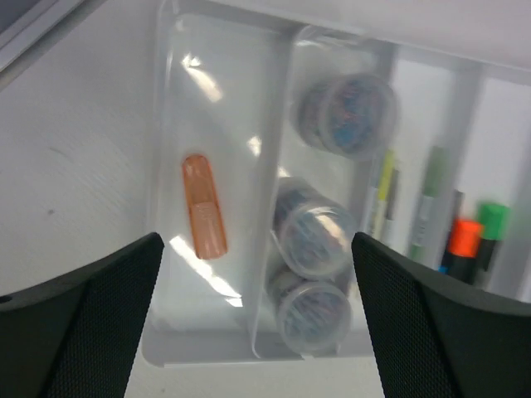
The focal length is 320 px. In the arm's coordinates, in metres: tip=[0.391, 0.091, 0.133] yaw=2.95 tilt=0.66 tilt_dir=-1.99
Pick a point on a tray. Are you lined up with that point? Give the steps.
Tray: at (218, 83)
Where the gripper would land if lowered straight down: (232, 200)
Gap right in the picture ≈ -0.010 m
Gap up in the picture ≈ 0.093 m
Picture right, in the arm's axes = (cos(yaw), sin(yaw)) = (cos(2.95), sin(2.95)) = (-0.982, 0.190)
Picture up, in the arm's axes = (-sin(yaw), cos(yaw)) = (-0.190, -0.982)
Move = gap right × picture right + gap up × picture up = -0.010 × (-0.982, 0.190) + 0.093 × (-0.190, -0.982) = (-0.008, -0.093) m
Goal = tip + move = (0.391, 0.091) + (-0.008, -0.093) = (0.383, -0.002) m
Distance to move = √((-0.008)² + (-0.093)²) = 0.093 m
Lined up (within 0.02 m)? 0.093 ≥ 0.02, so no
